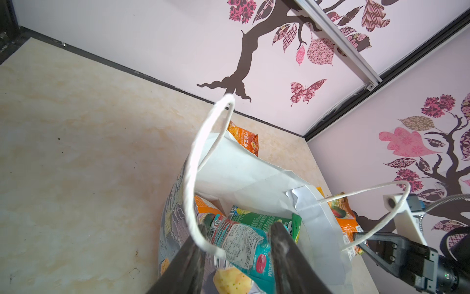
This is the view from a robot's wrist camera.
Project the fingertip-to-green packet @ column 258, row 221 vector onto the approach axis: how long is it? (Unit: cm)
Answer:
The gripper's remaining advance to be level with the green packet @ column 258, row 221 is 13.7 cm.
In the wrist camera's image, what's the vertical gap between the teal packet @ column 243, row 241 and the gripper's pointing direction? (Unit: cm)
Answer:
In the eye-in-hand camera, the up/down gap between the gripper's aim and the teal packet @ column 243, row 241 is 13.2 cm down.
Left or right of the claw is the teal packet @ column 243, row 241?
Answer:
Relative to the gripper, the teal packet @ column 243, row 241 is on the right.
The teal packet @ column 243, row 241: how far in front of the fingers, along the direction the hand points? (Unit: cm)
Answer:
The axial distance from the jaws to the teal packet @ column 243, row 241 is 8.4 cm.
